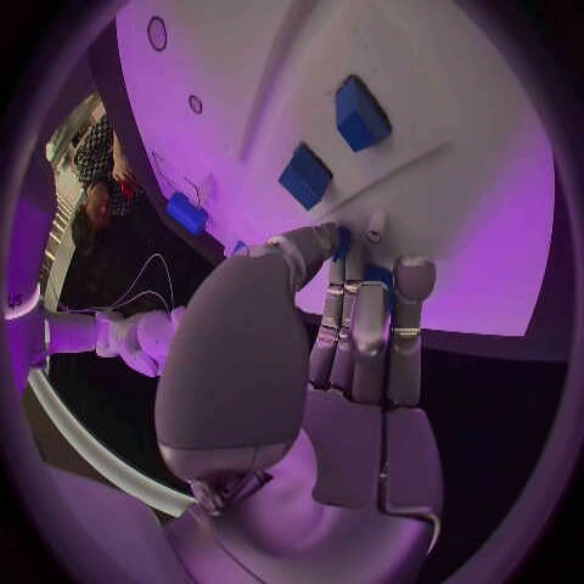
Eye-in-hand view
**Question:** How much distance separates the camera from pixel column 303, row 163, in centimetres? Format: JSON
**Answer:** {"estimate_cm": 7.0}

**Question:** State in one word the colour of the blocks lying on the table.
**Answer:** Blue

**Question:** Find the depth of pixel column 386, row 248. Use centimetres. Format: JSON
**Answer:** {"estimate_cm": 10.5}

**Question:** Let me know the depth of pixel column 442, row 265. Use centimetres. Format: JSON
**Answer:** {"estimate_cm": 8.4}

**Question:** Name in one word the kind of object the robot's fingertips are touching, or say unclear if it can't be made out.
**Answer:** Unclear

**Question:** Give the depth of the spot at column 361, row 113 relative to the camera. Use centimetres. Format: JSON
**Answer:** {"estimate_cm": 3.8}

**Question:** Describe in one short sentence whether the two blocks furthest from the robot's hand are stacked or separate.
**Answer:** They are separate, with a gap between them.

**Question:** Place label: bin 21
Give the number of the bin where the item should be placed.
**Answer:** Bin 21

